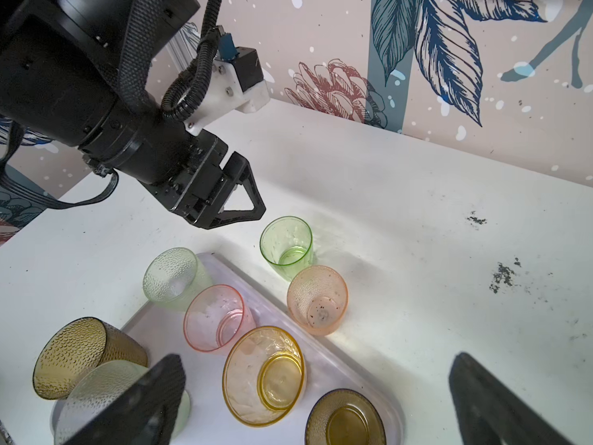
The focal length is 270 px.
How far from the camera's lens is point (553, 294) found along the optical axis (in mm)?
343

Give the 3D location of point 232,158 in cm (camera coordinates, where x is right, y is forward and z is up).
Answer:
(-5.4, 24.1, 5.3)

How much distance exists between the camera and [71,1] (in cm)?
13.9

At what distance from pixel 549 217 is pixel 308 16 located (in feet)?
1.772

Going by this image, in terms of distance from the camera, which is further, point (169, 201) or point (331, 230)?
point (331, 230)

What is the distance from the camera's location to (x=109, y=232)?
54.9 centimetres

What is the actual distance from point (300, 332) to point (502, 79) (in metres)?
0.479

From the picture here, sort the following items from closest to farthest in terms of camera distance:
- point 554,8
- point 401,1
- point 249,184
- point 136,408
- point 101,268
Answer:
point 136,408, point 249,184, point 554,8, point 401,1, point 101,268

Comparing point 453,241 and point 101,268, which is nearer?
point 453,241

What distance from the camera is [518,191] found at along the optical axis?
430 mm

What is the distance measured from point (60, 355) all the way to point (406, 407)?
40.8 centimetres

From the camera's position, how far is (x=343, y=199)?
49.0cm

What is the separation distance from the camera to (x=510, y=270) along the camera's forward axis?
1.217 feet

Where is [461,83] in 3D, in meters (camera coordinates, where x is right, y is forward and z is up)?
(0.285, 0.438, 0.225)

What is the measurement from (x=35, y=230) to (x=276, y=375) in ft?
1.875

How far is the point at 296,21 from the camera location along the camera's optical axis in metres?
0.535

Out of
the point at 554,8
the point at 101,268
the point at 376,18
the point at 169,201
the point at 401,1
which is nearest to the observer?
the point at 169,201

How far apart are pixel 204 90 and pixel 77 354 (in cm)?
35.7

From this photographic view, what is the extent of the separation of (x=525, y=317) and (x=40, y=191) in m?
0.952

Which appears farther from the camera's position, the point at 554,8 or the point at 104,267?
the point at 104,267

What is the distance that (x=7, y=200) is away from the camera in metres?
0.621

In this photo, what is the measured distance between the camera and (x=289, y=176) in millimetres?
542

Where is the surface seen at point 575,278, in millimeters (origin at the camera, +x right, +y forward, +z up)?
(386, 347, -73)
